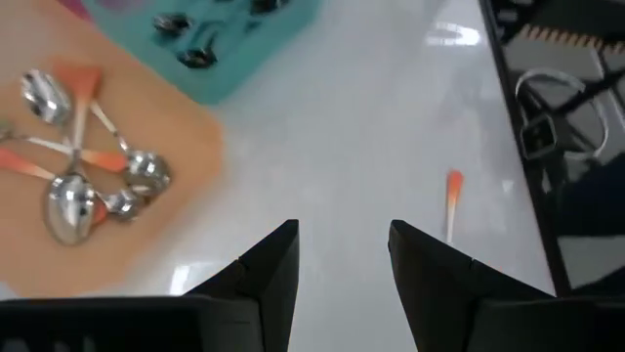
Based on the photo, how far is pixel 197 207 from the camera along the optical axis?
31.2cm

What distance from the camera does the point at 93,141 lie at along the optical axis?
315mm

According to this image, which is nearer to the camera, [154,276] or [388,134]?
[154,276]

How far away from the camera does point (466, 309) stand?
6.1 cm

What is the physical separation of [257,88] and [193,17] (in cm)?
13.2

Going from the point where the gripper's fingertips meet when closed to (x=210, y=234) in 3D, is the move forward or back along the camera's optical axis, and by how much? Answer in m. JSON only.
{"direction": "forward", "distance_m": 0.195}

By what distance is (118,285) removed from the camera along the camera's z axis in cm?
27.2

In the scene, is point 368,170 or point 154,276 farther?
point 368,170

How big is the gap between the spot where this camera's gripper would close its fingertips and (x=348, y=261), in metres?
0.219

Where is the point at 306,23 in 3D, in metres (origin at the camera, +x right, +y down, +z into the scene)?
(-0.012, -0.196, 0.398)

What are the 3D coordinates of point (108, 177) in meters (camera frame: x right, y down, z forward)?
(-0.199, -0.002, 0.302)

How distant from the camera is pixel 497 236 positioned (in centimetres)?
36.0

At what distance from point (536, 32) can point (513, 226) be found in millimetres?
2062

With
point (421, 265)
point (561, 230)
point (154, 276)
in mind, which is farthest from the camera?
point (561, 230)

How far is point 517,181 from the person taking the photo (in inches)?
15.51

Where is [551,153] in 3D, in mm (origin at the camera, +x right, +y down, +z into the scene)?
(281, -31, 373)

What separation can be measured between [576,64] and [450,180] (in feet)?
6.830

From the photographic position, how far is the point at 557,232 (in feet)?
1.233

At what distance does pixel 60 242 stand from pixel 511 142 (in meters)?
0.516

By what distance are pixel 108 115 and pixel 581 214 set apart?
1.850ft

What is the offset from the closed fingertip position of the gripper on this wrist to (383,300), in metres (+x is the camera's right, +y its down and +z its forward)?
(0.056, 0.100, 0.200)

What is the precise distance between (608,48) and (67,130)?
2.679 m

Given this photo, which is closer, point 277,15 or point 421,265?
point 421,265

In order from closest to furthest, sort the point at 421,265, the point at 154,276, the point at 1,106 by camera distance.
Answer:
1. the point at 421,265
2. the point at 154,276
3. the point at 1,106

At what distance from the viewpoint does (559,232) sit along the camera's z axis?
14.82 inches

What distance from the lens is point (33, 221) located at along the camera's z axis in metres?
0.280

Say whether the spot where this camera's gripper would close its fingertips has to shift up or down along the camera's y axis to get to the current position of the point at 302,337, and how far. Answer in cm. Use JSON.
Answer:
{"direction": "down", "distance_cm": 12.4}
